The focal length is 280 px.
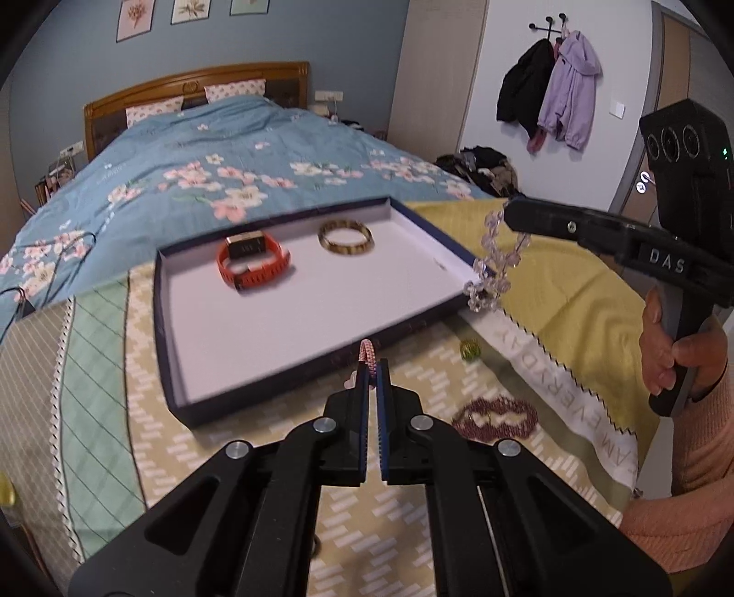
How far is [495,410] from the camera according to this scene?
18.5 cm

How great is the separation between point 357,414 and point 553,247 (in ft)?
1.502

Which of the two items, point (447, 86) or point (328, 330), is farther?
point (447, 86)

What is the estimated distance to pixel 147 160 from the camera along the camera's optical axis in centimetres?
62.8

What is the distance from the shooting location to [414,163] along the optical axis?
3.083 feet

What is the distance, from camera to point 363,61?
181.1 cm

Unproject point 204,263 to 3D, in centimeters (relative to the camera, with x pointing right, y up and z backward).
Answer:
(-17.4, 3.4, -25.9)

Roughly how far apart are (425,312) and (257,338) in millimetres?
132

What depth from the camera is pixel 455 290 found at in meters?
0.283

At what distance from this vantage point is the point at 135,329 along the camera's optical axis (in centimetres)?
18.7

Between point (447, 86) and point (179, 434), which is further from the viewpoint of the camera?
point (447, 86)

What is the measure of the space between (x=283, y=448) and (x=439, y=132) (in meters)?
2.332

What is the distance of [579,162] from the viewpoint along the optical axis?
3.628 feet

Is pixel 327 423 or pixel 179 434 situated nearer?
pixel 327 423

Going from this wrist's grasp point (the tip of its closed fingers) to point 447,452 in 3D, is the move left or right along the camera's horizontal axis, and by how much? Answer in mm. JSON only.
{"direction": "right", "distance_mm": 21}

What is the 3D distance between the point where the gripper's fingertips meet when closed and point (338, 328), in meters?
0.098

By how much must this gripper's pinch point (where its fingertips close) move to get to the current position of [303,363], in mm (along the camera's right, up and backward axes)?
(-40, -6, -33)

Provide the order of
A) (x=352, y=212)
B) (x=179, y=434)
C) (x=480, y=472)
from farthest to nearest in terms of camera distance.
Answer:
1. (x=352, y=212)
2. (x=179, y=434)
3. (x=480, y=472)

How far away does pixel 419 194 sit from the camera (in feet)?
2.246

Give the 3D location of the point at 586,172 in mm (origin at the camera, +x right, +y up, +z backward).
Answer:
(1172, 668, -1092)

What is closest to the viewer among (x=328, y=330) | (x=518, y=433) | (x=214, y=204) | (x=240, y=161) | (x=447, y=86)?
(x=518, y=433)

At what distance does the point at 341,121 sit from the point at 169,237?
7.318 feet

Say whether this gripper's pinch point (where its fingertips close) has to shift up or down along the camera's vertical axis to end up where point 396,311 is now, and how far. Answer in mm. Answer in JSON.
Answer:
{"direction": "up", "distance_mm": 21}

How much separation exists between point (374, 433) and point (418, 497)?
51 millimetres

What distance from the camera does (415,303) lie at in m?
0.259

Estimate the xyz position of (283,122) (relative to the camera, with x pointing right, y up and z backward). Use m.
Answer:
(-0.503, 0.998, -1.356)

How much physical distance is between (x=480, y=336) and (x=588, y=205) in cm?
152.3
